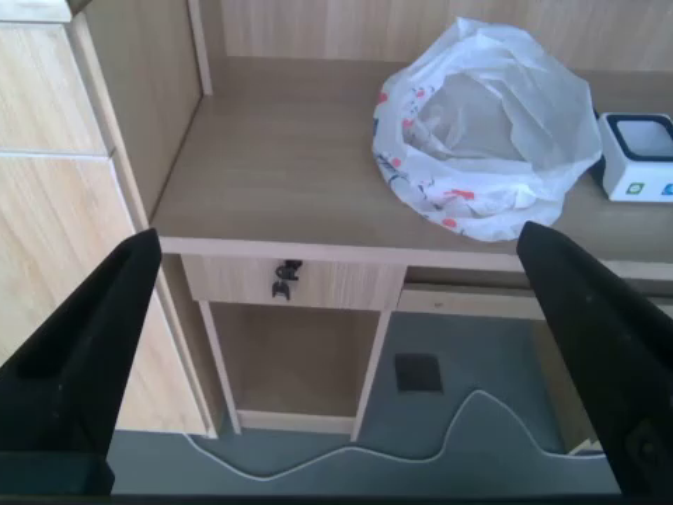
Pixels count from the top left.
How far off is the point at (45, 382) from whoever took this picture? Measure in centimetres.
Roughly 7.5 cm.
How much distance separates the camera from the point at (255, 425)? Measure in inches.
Approximately 40.4 in.
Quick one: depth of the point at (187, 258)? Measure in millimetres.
576 mm, roughly.
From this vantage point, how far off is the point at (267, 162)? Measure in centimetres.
Depth: 63.6 cm.
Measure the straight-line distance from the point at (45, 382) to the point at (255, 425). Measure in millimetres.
Around 1033 mm.
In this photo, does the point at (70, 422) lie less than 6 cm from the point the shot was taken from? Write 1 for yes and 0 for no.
0
